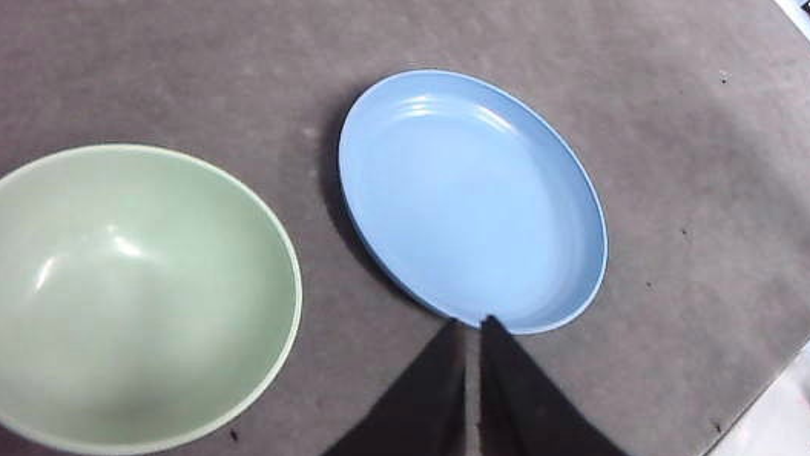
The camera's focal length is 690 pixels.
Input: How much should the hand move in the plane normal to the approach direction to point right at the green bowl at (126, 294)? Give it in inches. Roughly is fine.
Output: It's 7 inches to the left and 4 inches down in the gripper's frame.
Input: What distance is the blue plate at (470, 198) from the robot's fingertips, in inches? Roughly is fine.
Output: About 14 inches from the blue plate at (470, 198).
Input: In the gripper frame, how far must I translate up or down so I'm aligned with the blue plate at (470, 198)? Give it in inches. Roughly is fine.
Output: For the arm to point straight at the blue plate at (470, 198), its up/down shift in the gripper's own frame is 4 inches down.
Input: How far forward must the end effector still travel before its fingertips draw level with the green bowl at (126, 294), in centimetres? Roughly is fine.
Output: Approx. 19 centimetres.
